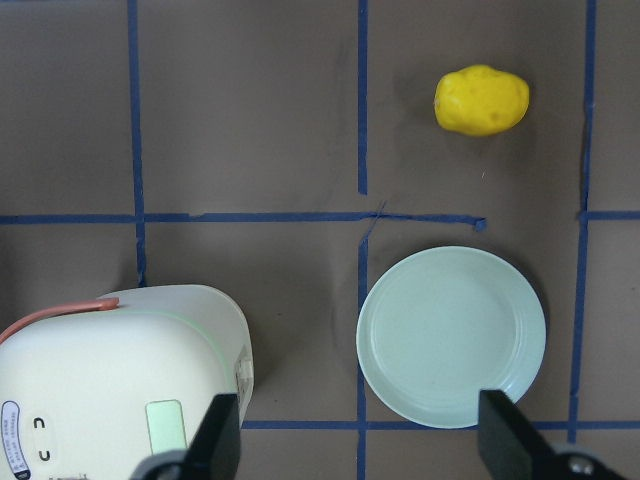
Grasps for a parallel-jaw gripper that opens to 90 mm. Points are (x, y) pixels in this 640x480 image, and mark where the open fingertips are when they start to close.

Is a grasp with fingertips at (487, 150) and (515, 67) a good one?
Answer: Yes

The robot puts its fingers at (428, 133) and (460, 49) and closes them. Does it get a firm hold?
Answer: No

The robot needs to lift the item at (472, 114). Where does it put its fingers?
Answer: [[461, 145], [493, 60]]

